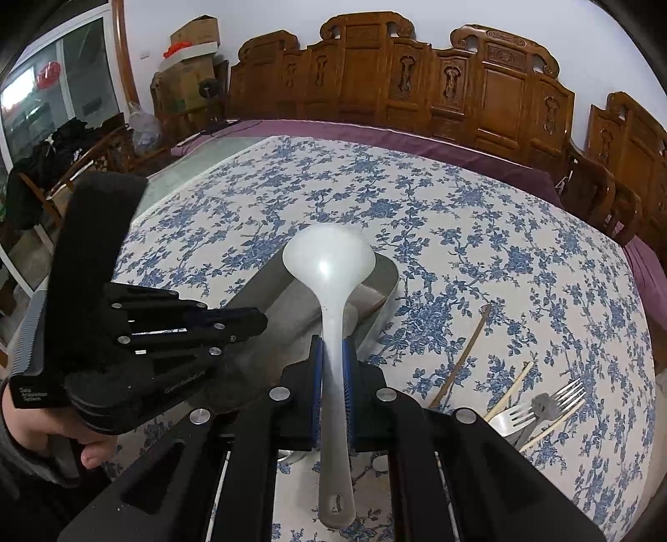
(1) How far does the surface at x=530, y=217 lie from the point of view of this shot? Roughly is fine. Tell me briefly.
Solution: It's roughly 0.38 meters from the lens.
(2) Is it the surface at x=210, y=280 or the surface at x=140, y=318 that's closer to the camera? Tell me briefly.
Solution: That's the surface at x=140, y=318.
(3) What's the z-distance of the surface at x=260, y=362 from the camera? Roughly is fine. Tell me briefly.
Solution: The depth is 0.23 meters.
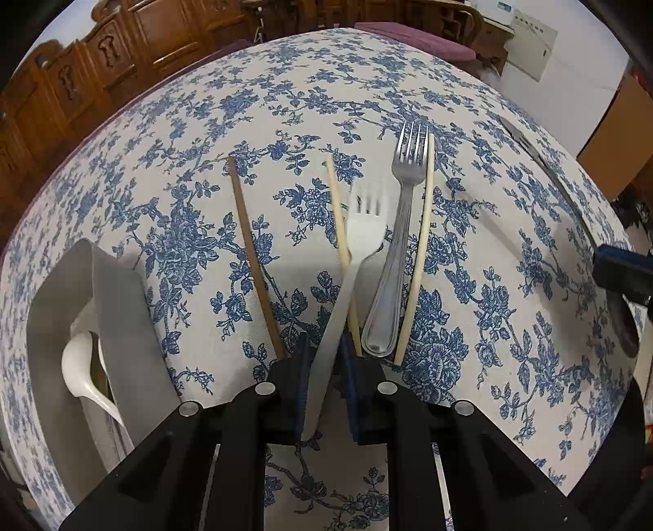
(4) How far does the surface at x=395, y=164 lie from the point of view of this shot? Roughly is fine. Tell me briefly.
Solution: It's roughly 0.18 meters from the lens.
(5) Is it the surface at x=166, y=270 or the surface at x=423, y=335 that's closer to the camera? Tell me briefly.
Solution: That's the surface at x=423, y=335.
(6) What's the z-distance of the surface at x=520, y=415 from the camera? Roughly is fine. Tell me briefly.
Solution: The depth is 0.10 meters.
